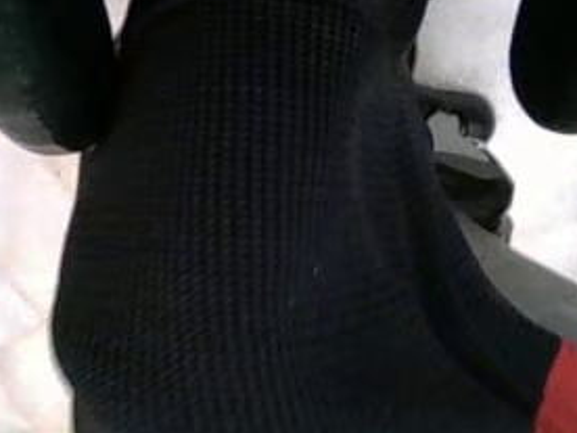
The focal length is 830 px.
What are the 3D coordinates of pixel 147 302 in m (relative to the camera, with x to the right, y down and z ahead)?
(-0.013, 0.008, 0.077)

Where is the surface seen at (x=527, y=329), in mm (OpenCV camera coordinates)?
(28, 13, 102)

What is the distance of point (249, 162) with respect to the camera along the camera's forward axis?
7.8 centimetres

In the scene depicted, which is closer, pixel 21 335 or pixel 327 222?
pixel 327 222

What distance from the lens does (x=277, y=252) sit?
7.7 centimetres

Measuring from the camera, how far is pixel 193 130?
8.0cm

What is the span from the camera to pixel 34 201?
2.996ft

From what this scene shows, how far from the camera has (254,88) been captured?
0.08 meters

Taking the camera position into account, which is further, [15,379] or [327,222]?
[15,379]

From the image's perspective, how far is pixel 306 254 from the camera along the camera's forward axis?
0.255 ft

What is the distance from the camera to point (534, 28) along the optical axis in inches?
3.55

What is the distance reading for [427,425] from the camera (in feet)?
0.27

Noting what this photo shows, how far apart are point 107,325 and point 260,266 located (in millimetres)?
16

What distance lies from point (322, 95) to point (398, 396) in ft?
0.10

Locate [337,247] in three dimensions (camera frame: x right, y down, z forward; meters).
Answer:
(0.005, 0.003, 0.080)

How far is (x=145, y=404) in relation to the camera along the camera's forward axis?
7.3 cm

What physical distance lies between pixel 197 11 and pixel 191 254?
26 mm

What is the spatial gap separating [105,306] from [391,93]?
0.04m

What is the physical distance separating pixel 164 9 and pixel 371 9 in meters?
0.02

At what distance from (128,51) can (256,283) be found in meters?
0.03
